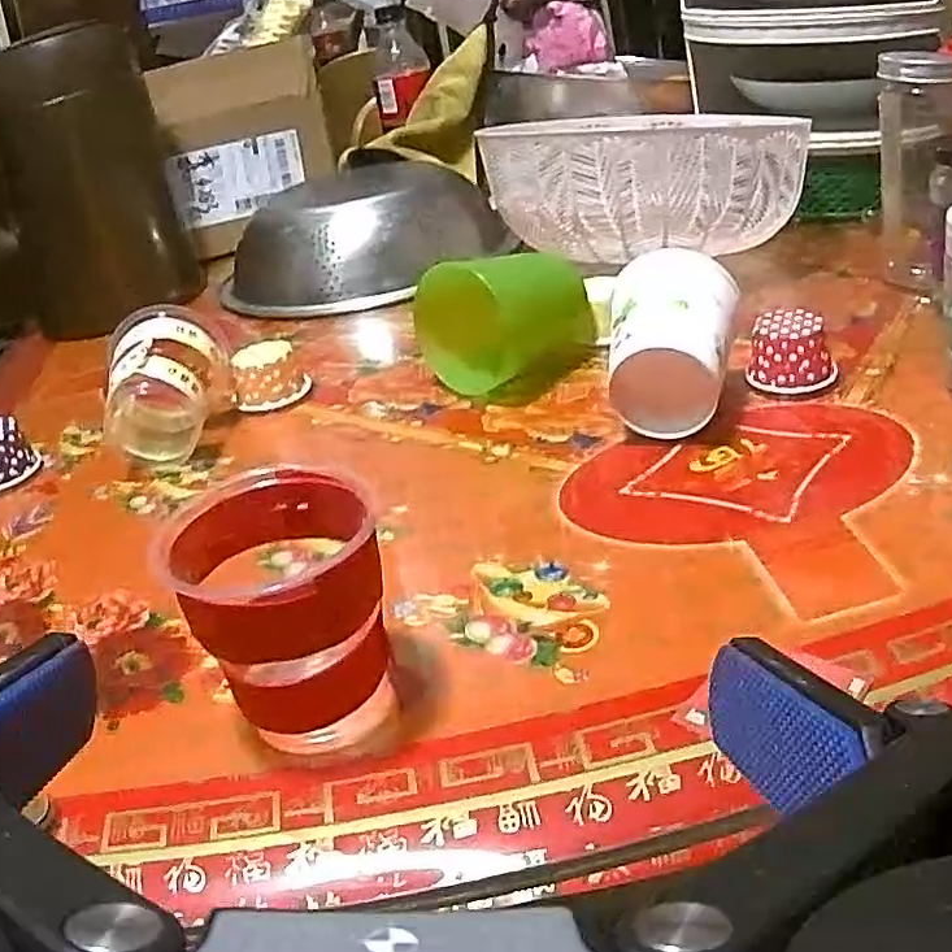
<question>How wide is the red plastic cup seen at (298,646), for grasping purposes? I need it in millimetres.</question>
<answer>58 mm</answer>
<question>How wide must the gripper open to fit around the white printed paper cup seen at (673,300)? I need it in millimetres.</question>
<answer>54 mm</answer>
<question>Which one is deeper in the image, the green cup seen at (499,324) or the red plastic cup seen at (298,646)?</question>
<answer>the green cup</answer>
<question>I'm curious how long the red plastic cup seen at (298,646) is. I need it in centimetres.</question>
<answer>9.6 cm</answer>
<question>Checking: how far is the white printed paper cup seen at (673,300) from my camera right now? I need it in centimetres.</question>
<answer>44.0 cm</answer>
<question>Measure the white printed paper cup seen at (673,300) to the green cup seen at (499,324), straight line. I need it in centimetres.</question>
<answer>9.5 cm</answer>
